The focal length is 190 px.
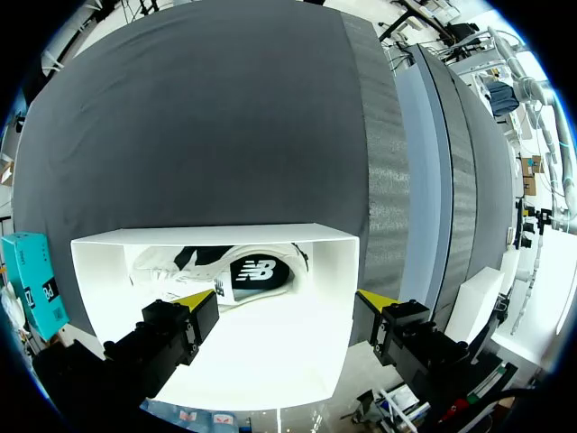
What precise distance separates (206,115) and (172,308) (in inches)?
12.56

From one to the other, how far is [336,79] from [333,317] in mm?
450

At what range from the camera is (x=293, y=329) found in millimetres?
343

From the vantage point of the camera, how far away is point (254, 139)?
298 millimetres

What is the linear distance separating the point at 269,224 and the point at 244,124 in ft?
0.585

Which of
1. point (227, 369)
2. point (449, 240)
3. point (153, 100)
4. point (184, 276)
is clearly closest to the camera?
point (184, 276)

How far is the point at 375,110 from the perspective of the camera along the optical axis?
13.33 inches

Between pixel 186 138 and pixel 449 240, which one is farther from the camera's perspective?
pixel 449 240

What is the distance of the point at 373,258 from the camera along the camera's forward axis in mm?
370

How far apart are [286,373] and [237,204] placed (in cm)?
34.9

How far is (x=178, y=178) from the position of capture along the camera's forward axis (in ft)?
0.913

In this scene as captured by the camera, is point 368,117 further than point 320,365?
Yes

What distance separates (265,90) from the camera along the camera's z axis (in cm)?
29.0

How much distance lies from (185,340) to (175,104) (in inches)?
14.61

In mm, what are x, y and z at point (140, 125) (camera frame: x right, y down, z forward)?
(-280, -182, 248)

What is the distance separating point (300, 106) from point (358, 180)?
0.583 ft

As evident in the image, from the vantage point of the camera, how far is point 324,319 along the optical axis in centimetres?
28.9

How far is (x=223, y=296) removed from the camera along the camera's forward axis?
20.8cm

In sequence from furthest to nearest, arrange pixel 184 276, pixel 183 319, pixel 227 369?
1. pixel 227 369
2. pixel 184 276
3. pixel 183 319

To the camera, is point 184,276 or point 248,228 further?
point 248,228

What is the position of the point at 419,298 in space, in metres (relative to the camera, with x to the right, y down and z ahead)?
(0.479, 0.278, 0.524)

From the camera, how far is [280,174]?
312 millimetres

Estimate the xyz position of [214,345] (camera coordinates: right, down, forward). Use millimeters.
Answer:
(-151, 259, 313)
